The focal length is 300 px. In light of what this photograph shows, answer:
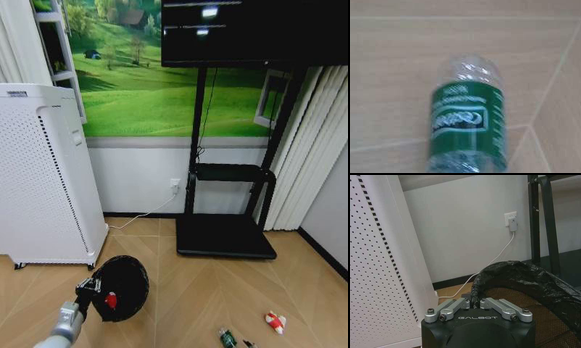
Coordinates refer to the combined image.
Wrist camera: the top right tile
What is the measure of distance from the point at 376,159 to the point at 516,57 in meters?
0.18

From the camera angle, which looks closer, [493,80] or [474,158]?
[474,158]

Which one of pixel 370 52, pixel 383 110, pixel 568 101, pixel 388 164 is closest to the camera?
pixel 388 164

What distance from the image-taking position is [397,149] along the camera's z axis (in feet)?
0.80

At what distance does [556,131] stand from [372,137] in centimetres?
17.4

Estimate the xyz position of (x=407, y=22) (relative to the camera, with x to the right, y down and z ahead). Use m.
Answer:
(-0.060, -0.066, 0.322)

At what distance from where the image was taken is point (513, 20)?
1.206 feet

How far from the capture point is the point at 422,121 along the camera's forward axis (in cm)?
26.2

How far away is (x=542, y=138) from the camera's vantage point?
285 mm

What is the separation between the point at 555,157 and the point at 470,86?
119 mm

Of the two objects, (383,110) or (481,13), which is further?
(481,13)

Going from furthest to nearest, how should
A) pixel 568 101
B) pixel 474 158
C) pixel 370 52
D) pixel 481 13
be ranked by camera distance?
pixel 481 13
pixel 568 101
pixel 370 52
pixel 474 158

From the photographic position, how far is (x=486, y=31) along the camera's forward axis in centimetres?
34.4

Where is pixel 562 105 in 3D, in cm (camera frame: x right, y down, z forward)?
(10.2, 2.1, 31.5)

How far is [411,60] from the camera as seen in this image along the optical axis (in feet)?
0.97

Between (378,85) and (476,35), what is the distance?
0.12 m

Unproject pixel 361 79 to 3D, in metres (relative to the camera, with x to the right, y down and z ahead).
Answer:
(-0.092, -0.006, 0.270)

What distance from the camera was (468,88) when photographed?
0.728 feet

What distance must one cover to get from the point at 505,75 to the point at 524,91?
0.088 feet

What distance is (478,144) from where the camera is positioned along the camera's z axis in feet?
0.64

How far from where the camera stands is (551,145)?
0.931 ft

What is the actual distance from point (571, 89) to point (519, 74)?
6.2cm

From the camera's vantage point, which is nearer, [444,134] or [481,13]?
[444,134]
